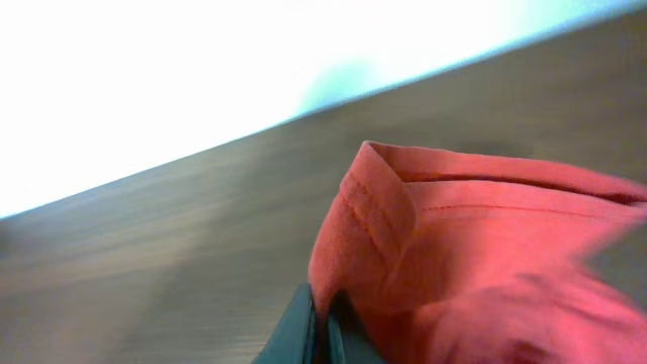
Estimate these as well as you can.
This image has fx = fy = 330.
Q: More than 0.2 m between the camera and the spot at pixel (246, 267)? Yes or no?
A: yes
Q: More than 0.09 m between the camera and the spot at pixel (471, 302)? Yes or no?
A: yes
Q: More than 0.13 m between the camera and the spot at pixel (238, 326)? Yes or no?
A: yes
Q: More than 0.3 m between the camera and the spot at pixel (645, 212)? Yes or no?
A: no
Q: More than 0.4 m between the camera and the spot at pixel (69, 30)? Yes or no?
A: no
